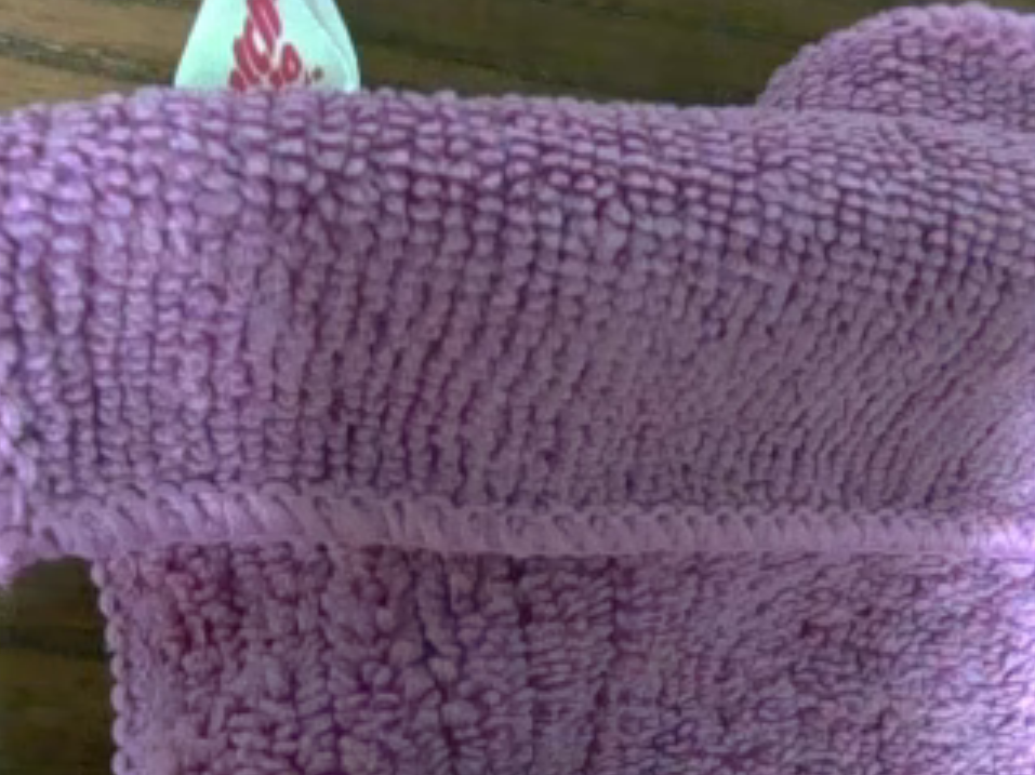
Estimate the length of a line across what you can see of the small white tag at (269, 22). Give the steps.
Real size ≈ 1.2 cm
Edge pixels: (196, 22), (342, 22)
Apparent size = 342 − 196 = 146 px
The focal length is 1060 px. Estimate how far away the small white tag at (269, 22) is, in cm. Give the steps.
Distance = focal length × real size / apparent size = 1060 × 1.2 / 146 = 8.7 cm
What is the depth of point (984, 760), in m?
0.10
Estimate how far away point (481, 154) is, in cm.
7.5
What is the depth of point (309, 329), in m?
0.08
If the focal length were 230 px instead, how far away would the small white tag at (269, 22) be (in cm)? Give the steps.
Distance = focal length × real size / apparent size = 230 × 1.2 / 146 = 1.9 cm
